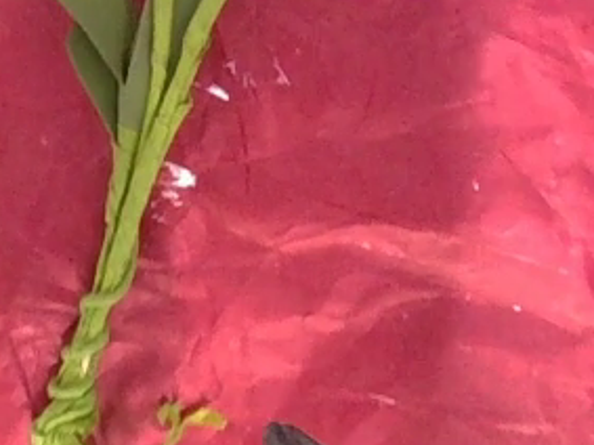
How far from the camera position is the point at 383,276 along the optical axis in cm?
17.9

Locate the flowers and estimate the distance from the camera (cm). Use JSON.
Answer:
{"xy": [129, 223], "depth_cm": 16.6}

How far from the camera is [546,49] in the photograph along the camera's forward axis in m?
0.171

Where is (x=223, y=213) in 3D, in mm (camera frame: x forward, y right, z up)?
(175, -14, 2)

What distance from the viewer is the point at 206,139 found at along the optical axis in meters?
0.172

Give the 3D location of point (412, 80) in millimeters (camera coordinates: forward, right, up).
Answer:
(171, 19, 24)

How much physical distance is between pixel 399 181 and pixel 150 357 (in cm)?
5.9

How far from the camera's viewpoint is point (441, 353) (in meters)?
0.183

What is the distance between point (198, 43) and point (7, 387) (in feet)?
0.261

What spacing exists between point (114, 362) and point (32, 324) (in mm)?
18

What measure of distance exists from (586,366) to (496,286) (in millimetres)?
24

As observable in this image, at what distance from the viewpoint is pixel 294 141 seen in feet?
0.567

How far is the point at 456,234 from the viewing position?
0.583ft

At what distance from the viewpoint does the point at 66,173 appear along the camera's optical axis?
0.171 m

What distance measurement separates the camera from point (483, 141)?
17.4cm
